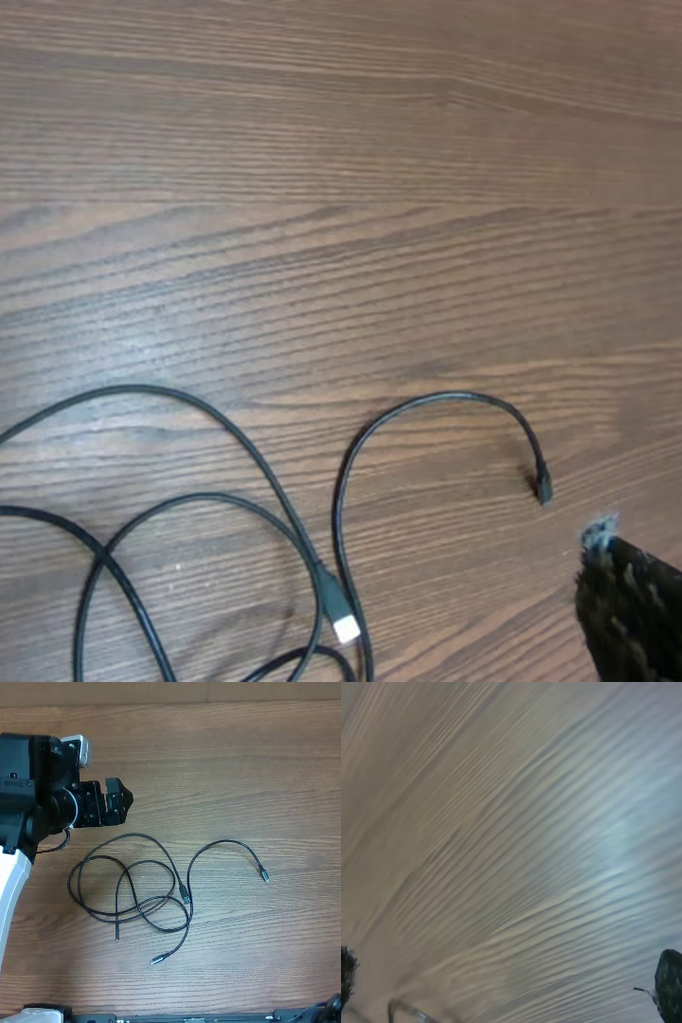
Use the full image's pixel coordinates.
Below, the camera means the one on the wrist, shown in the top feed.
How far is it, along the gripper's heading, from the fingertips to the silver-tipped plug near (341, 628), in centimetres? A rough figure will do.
18 centimetres ahead.

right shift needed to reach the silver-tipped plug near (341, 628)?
Yep

